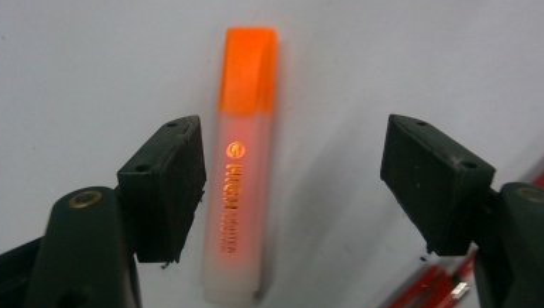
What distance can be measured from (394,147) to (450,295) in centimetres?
6.7

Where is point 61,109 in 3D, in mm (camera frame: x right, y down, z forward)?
(-110, -23, 162)

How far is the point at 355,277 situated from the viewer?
13.0cm

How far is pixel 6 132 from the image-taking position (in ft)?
0.543

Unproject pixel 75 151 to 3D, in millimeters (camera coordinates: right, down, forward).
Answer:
(-100, -1, 158)

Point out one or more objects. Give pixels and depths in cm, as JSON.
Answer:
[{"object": "highlighter", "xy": [239, 171], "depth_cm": 13.0}]

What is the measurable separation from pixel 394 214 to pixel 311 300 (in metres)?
0.052

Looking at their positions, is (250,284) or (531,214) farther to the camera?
(250,284)

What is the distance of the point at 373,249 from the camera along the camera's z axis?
131mm

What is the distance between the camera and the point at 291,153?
0.141 m

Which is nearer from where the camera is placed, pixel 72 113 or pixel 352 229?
pixel 352 229

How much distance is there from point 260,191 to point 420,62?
0.302 ft

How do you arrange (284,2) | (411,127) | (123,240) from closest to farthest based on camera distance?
(123,240) < (411,127) < (284,2)

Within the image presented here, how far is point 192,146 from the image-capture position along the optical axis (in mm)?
98

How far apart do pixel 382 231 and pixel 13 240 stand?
18.1cm

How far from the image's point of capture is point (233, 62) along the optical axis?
13.5 cm

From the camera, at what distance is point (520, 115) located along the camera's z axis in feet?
0.419

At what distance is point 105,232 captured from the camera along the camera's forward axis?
0.207 feet
